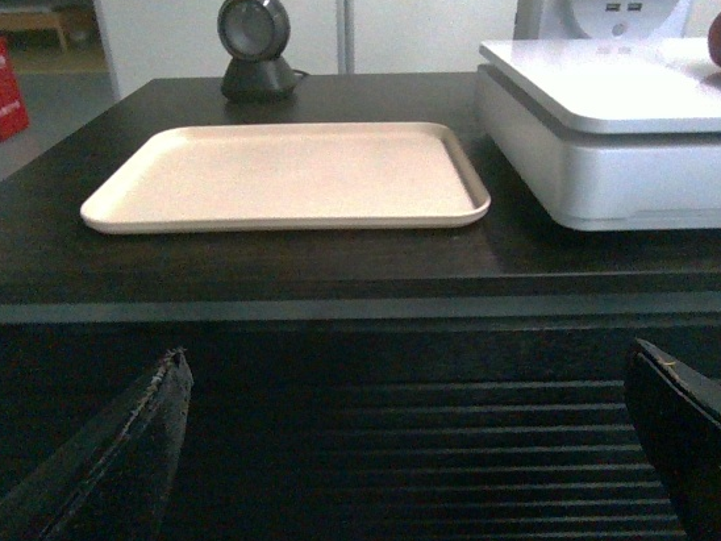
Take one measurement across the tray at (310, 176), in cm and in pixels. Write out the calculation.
Real size ≈ 30.5 cm
Edges: (107, 181), (476, 173)
Size in pixels = √((476 − 107)² + (181 − 173)²) = 369 px
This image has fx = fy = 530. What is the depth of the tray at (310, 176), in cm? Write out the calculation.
Distance from the camera = focal length × real size / size in pixels = 530 × 30.5 / 369 = 43.8 cm
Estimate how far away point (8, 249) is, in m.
0.368
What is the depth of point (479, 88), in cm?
53.5
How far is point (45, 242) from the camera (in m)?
0.375
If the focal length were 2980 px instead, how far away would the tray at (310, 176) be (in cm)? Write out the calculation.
Distance from the camera = focal length × real size / size in pixels = 2980 × 30.5 / 369 = 246.3 cm
